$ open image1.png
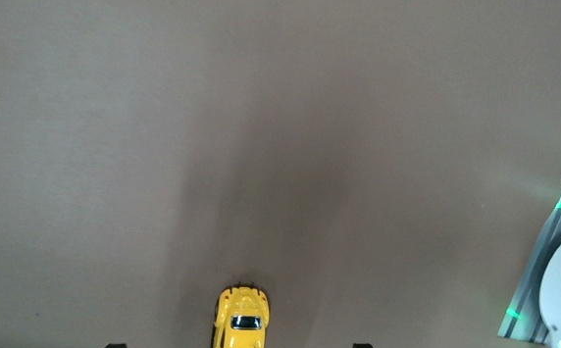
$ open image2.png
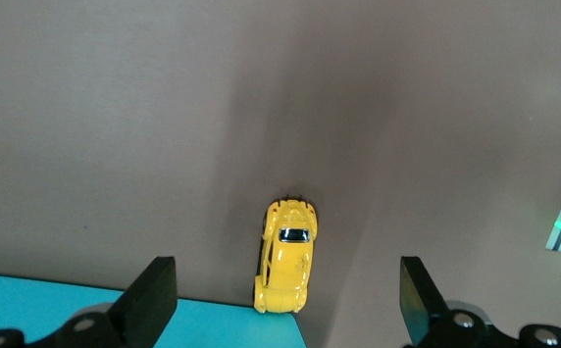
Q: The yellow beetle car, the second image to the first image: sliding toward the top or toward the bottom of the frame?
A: toward the bottom
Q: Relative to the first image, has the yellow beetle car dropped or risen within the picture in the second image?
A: risen
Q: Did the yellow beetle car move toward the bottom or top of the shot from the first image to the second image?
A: top
